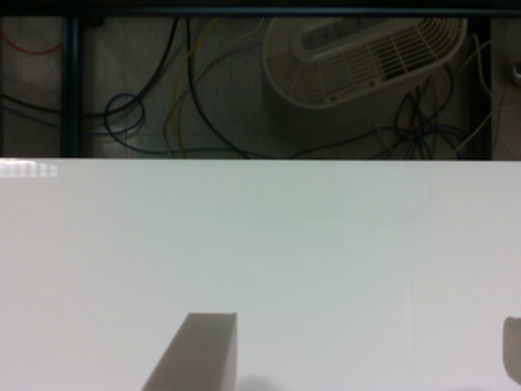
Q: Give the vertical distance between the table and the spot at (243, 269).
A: 0.0 cm
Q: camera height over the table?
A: 44.8 cm
